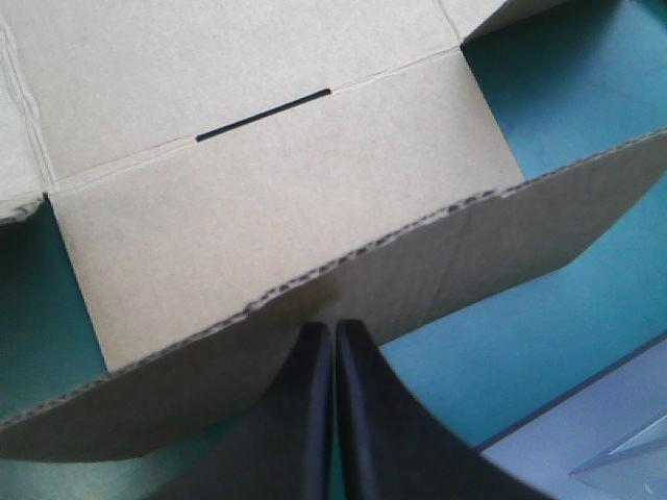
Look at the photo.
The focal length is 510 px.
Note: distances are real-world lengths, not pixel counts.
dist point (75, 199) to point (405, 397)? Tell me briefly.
Between point (75, 199) and point (405, 397), the distance is 16.6 centimeters.

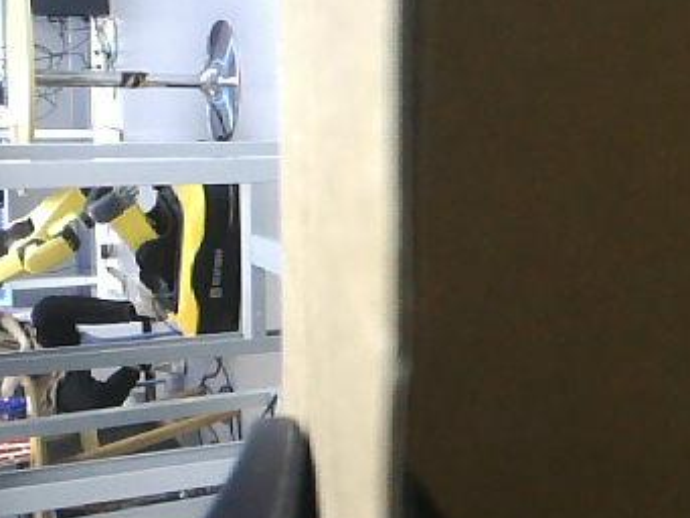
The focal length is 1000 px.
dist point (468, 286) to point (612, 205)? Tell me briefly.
Between point (468, 286) and point (612, 205), the distance is 1.4 centimeters.

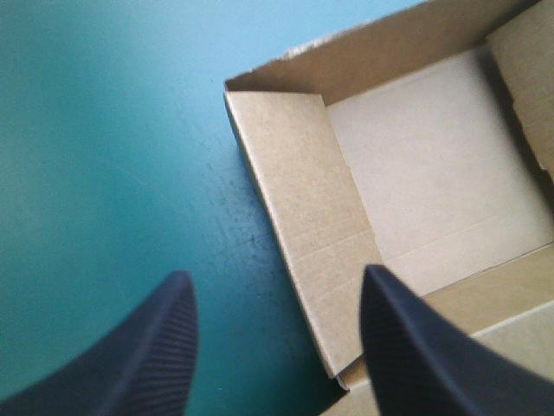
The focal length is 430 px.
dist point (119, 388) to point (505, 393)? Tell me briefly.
Between point (119, 388) and point (505, 393), the distance is 5.7 centimeters.

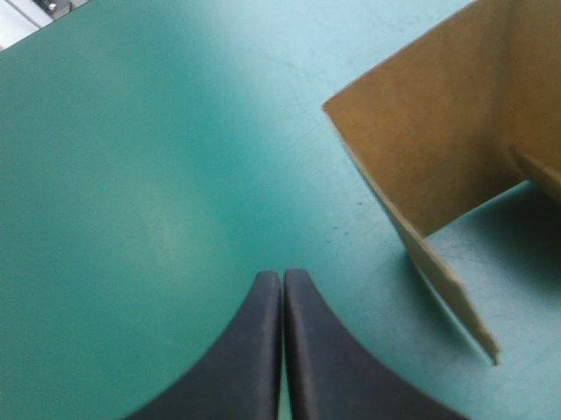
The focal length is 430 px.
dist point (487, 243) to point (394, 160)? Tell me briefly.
Between point (487, 243) and point (394, 160), the distance is 10.8 centimeters.

